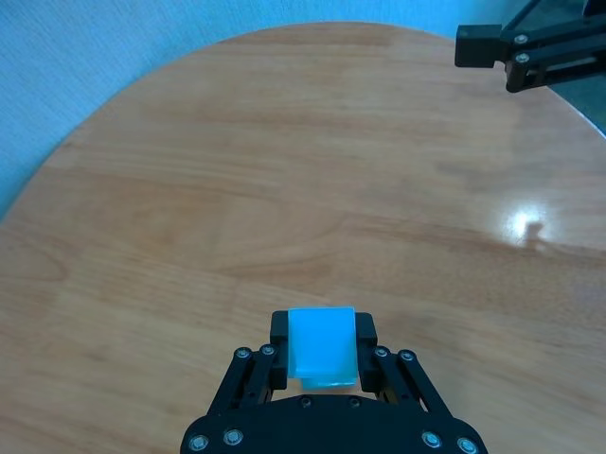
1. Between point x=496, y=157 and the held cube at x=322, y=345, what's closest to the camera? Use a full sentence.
Of point x=496, y=157 and the held cube at x=322, y=345, the shallower in depth is the held cube at x=322, y=345.
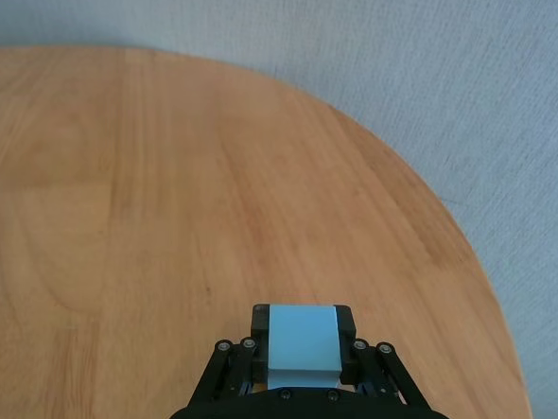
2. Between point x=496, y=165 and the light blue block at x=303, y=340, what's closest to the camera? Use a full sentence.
Of point x=496, y=165 and the light blue block at x=303, y=340, the shallower in depth is the light blue block at x=303, y=340.
